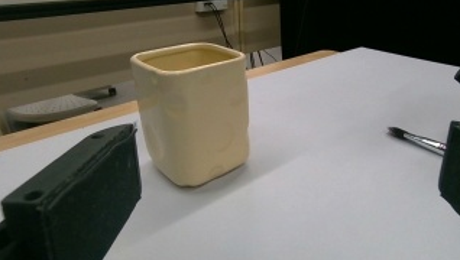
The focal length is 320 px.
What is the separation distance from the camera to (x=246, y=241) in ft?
0.749

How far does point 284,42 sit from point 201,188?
4.889 feet

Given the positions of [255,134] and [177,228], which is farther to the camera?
[255,134]

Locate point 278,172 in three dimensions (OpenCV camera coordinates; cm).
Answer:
(4.7, 4.0, 29.9)

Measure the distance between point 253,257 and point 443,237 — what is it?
13.7 centimetres

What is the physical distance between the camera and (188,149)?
0.857ft

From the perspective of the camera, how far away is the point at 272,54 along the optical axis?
6.874ft

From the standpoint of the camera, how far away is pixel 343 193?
0.266 meters

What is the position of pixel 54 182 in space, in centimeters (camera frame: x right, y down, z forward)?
(-3.4, 1.0, 6.5)

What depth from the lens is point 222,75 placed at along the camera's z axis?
248 millimetres

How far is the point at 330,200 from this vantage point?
0.853ft

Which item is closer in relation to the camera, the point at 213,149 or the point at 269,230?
the point at 269,230

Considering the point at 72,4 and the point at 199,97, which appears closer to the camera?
the point at 199,97

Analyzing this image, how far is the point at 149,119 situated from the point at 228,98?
0.233 ft

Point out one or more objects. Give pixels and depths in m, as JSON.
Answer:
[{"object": "cream cup", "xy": [190, 111], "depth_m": 0.245}]

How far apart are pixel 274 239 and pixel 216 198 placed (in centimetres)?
6.5

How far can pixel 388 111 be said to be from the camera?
39.8 cm

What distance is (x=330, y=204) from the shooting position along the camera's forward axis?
255mm
